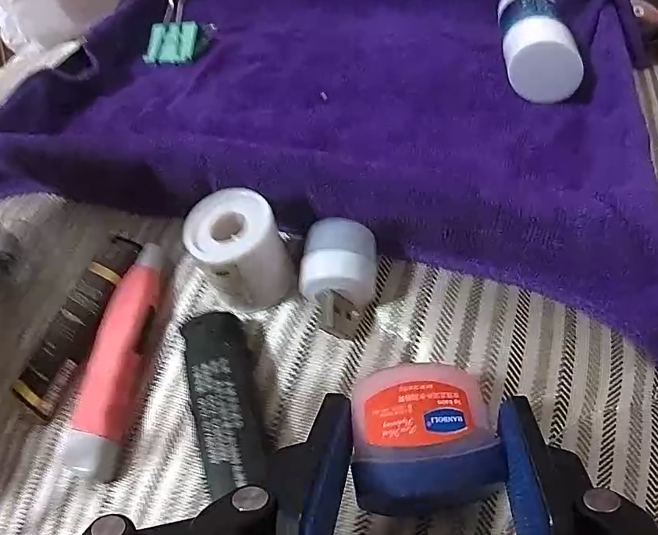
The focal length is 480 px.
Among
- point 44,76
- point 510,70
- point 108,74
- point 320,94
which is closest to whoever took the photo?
point 510,70

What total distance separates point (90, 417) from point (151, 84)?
211mm

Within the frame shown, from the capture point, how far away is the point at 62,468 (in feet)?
0.452

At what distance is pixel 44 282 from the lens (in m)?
0.192

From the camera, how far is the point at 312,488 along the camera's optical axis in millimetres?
80

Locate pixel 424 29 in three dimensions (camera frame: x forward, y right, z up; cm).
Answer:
(25.9, 5.1, 14.3)

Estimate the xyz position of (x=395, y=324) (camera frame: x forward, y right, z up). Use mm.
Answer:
(149, 21, -18)

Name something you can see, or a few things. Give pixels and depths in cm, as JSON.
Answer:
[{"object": "orange lid", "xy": [419, 436], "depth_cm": 9.9}, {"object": "black stick", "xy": [221, 404], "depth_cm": 13.2}, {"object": "pink pen", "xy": [112, 361], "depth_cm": 14.7}, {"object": "small USB plug", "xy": [338, 267], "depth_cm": 14.1}, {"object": "white roll", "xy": [236, 247], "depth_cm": 14.0}, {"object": "dark box", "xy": [76, 326], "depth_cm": 16.1}]

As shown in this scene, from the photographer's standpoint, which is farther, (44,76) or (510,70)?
(44,76)

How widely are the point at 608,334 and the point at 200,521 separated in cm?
12.7

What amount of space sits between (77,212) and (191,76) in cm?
10.7

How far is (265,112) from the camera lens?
226mm

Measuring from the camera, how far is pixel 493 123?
7.75 inches

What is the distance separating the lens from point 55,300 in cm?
18.4

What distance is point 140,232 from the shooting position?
0.642ft

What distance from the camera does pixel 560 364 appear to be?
130 millimetres

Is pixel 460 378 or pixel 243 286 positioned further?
pixel 243 286

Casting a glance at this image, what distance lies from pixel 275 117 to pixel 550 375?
0.167m
